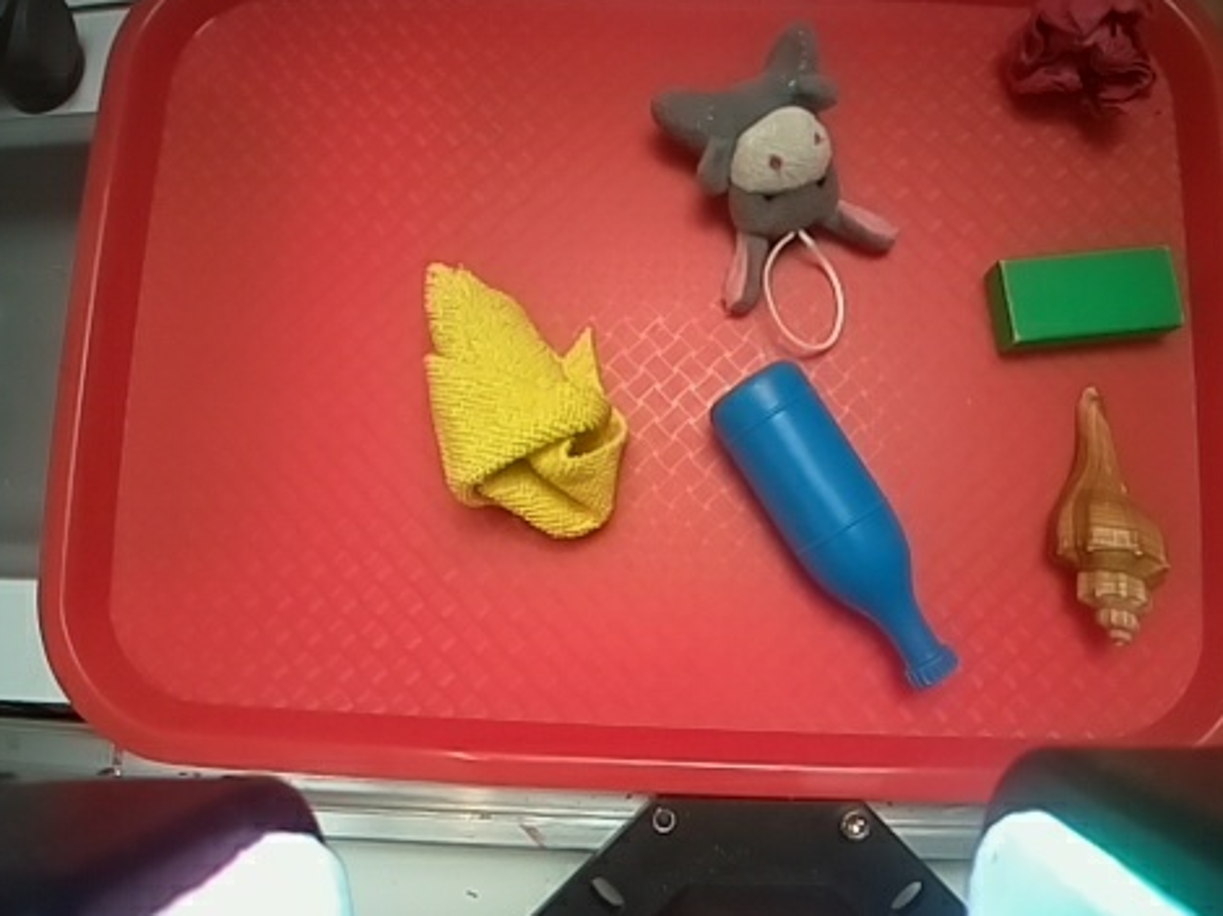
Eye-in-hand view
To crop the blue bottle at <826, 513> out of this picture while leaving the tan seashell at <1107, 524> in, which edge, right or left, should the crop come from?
left

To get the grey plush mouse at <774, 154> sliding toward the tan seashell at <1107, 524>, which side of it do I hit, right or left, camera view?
left

